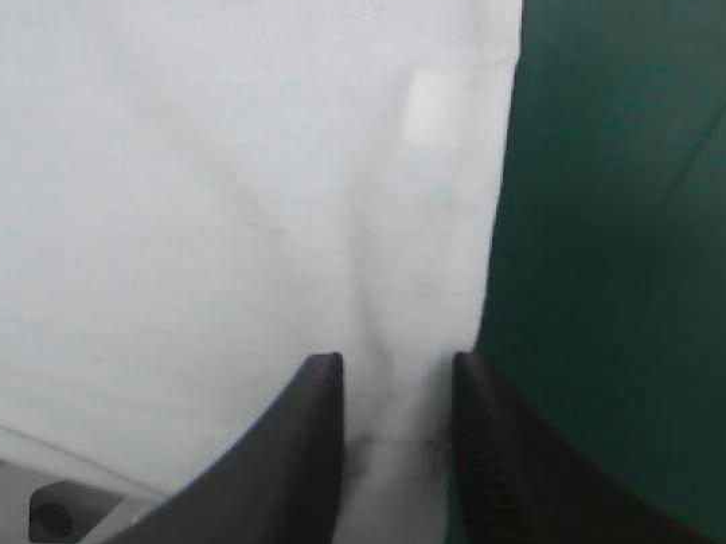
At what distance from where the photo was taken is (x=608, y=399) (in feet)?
0.57

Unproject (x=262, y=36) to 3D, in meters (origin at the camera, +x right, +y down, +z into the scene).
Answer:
(-0.025, -0.059, 0.165)

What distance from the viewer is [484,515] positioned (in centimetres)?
9.5

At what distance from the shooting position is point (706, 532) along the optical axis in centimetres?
17.9

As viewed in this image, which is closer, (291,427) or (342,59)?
(291,427)

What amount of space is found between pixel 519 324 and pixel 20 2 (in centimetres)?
15.6

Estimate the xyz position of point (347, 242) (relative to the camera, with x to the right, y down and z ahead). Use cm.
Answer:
(-0.3, -0.7, 15.0)

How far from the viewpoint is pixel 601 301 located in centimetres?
16.7

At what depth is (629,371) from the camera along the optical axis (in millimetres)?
171

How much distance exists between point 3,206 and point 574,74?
0.16m

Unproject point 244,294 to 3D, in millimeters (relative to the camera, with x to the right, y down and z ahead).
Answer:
(-28, 5, 161)

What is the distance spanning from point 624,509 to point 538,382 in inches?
4.22

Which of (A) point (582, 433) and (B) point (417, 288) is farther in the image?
(A) point (582, 433)

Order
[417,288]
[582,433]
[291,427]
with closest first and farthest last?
[291,427] < [417,288] < [582,433]

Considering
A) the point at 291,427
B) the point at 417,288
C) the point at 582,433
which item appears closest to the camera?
the point at 291,427

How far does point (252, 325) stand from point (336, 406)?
0.186 feet

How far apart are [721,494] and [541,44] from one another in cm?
12.4

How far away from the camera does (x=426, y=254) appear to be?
143 millimetres

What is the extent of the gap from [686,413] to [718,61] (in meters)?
0.09

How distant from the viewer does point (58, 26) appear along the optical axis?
6.87 inches

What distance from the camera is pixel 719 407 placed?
168mm

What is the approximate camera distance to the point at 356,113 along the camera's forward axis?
155 millimetres

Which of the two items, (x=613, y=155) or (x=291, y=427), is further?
(x=613, y=155)
